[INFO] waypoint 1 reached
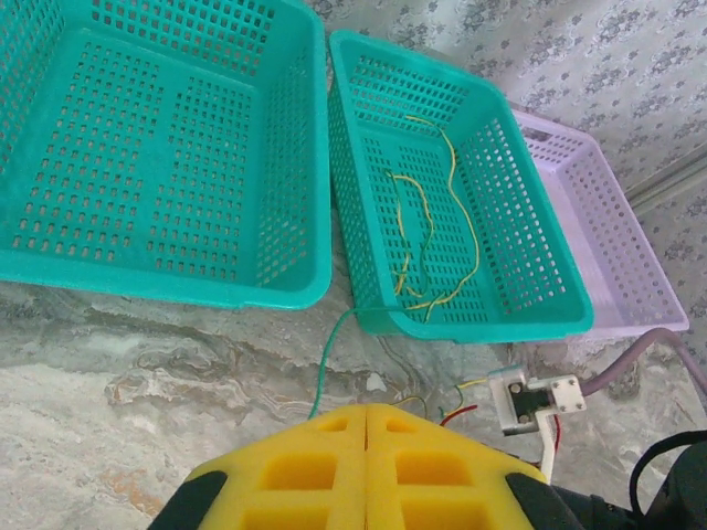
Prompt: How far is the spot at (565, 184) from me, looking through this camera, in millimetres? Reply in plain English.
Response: From where the picture was taken, the spot at (565, 184) is about 748 millimeters away.

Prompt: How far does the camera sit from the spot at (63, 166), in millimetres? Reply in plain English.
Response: The spot at (63, 166) is at a depth of 363 millimeters.

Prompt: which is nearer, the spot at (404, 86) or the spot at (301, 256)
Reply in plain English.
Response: Weighing the spot at (404, 86) against the spot at (301, 256) for camera distance, the nearer is the spot at (301, 256).

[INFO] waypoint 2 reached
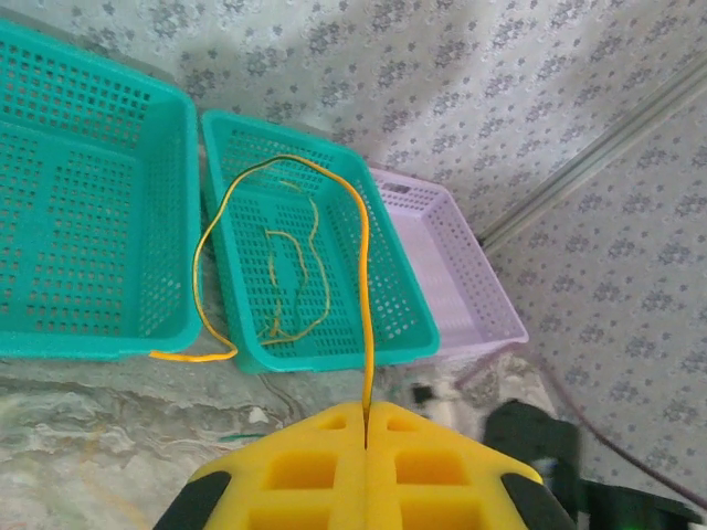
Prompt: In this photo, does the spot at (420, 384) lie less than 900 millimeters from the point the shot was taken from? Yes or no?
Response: yes

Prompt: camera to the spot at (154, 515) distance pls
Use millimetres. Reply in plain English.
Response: Along the camera's viewing axis, the spot at (154, 515) is 363 millimeters out.

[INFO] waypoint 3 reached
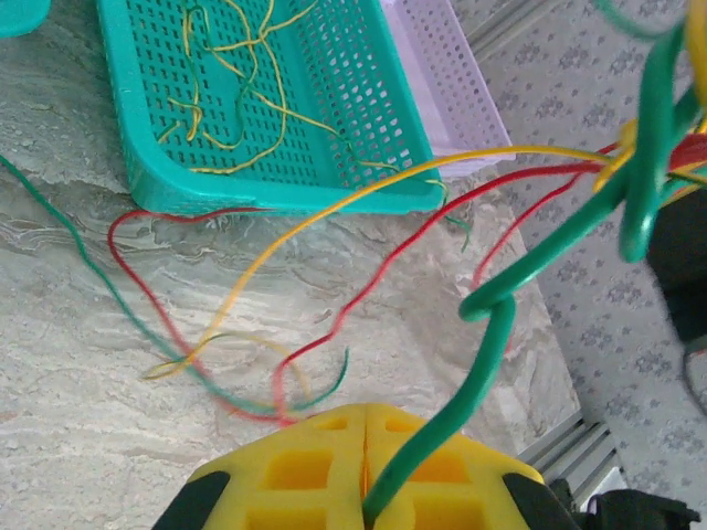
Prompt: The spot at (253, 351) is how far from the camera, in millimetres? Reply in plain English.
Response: Measured from the camera, the spot at (253, 351) is 324 millimeters away.

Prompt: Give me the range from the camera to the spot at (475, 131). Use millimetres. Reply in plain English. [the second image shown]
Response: Measured from the camera, the spot at (475, 131) is 762 millimeters away.

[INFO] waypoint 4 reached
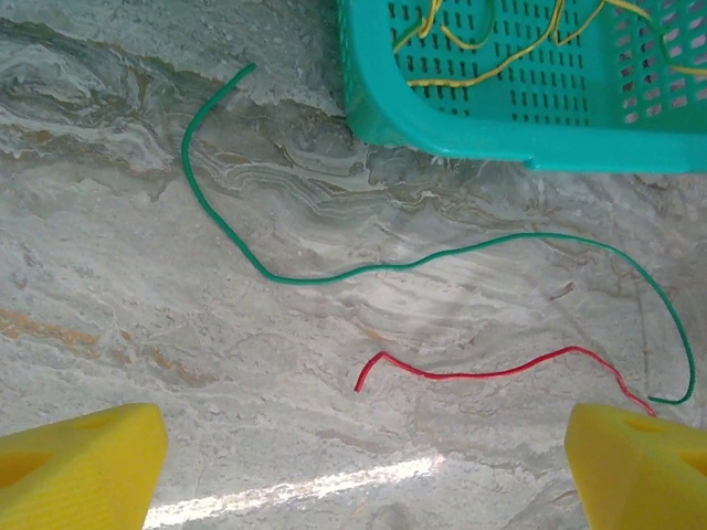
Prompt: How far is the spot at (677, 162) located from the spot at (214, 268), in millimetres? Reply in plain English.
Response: Straight-line distance, the spot at (677, 162) to the spot at (214, 268): 206 millimeters.

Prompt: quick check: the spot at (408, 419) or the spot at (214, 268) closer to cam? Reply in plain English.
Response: Measured from the camera, the closer of the spot at (408, 419) and the spot at (214, 268) is the spot at (214, 268).

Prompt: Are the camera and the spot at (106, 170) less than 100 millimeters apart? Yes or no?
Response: no

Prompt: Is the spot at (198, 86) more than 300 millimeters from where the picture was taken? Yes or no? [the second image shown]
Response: yes

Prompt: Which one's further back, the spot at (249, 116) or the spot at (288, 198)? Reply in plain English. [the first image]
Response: Between the spot at (249, 116) and the spot at (288, 198), the more distant from the lens is the spot at (249, 116).

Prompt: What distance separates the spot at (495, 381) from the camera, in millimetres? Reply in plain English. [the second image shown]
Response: Looking through the camera, the spot at (495, 381) is about 738 millimeters away.

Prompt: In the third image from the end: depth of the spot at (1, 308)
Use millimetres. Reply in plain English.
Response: The estimated depth of the spot at (1, 308) from the camera is 382 millimeters.

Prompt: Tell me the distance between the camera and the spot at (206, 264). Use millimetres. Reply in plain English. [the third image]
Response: The distance from the camera to the spot at (206, 264) is 322 millimeters.

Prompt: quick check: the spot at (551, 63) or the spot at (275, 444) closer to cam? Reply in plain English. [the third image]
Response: Comparing how far the spot at (551, 63) and the spot at (275, 444) are from the camera, the nearer is the spot at (275, 444).

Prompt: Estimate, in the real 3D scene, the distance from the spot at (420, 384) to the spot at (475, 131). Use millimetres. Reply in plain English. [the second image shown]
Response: Straight-line distance, the spot at (420, 384) to the spot at (475, 131): 519 millimeters.

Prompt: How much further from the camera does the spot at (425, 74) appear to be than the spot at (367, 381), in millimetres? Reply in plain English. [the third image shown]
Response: With the spot at (367, 381) set to zero depth, the spot at (425, 74) sits at 280 millimeters.

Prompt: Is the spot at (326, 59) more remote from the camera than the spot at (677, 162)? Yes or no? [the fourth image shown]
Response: yes

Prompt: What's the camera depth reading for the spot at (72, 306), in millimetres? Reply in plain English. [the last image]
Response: The z-distance from the camera to the spot at (72, 306) is 186 millimeters.

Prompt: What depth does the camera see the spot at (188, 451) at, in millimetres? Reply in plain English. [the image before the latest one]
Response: Seen from the camera, the spot at (188, 451) lies at a depth of 270 millimeters.

